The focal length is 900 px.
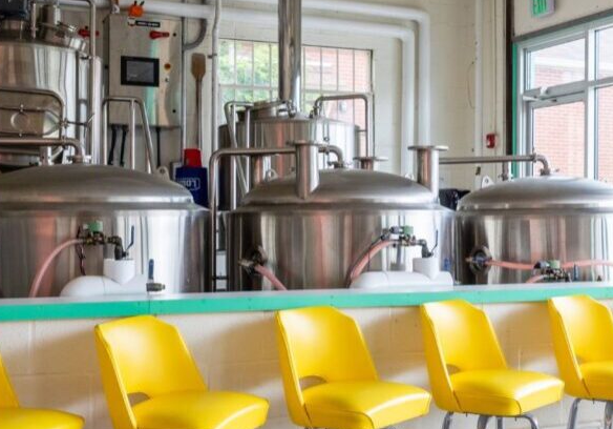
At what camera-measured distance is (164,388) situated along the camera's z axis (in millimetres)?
2374

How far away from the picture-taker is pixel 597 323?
302cm

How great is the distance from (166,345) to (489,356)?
1019mm

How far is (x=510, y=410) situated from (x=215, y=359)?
87 centimetres

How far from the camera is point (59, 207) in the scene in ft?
12.1

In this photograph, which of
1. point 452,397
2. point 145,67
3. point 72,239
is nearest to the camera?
point 452,397

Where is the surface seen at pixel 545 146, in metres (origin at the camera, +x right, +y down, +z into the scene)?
(1.86, -0.53, 6.92)

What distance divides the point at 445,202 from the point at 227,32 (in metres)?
2.06

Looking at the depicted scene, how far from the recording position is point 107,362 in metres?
2.16

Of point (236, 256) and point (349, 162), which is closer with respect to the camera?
point (236, 256)

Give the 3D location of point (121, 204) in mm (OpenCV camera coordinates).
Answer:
(-764, -41, 3760)

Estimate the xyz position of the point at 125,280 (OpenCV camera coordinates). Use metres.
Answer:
(-0.67, 0.25, 3.39)

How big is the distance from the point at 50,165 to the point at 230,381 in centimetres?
169

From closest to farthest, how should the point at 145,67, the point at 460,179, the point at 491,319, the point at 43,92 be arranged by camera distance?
the point at 491,319 < the point at 43,92 < the point at 145,67 < the point at 460,179

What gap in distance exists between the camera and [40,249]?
365 centimetres

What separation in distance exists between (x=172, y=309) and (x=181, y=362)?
221 mm

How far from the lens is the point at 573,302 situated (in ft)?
9.85

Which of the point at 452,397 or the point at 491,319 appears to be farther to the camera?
the point at 491,319

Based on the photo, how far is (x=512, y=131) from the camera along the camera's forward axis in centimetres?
704

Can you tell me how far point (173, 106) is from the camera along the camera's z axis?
20.8 feet

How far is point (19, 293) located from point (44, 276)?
0.14m

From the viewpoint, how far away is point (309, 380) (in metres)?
3.03
